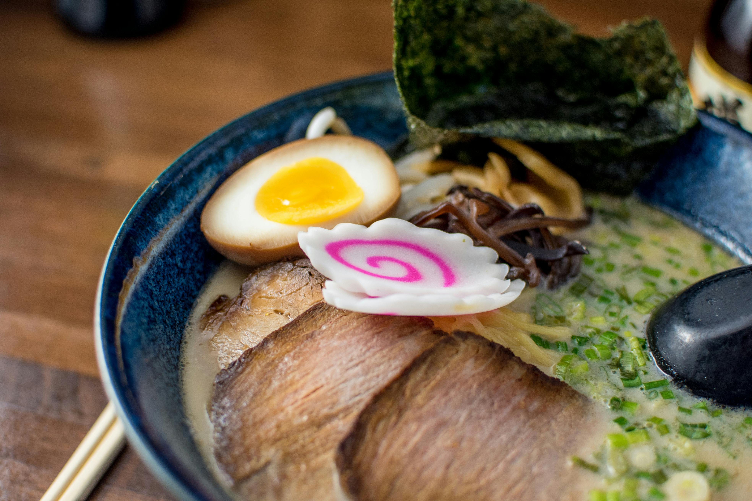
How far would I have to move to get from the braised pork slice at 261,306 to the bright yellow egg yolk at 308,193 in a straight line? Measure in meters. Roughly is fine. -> 0.04 meters
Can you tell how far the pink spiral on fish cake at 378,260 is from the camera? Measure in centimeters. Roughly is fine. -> 21 centimeters
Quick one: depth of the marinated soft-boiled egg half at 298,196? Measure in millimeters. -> 227 millimeters
